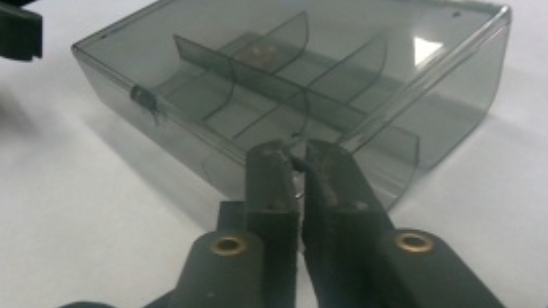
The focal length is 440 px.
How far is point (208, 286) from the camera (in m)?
0.06
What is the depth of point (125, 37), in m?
0.26
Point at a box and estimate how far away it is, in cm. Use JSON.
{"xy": [277, 55], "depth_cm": 26.2}
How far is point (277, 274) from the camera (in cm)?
7.8
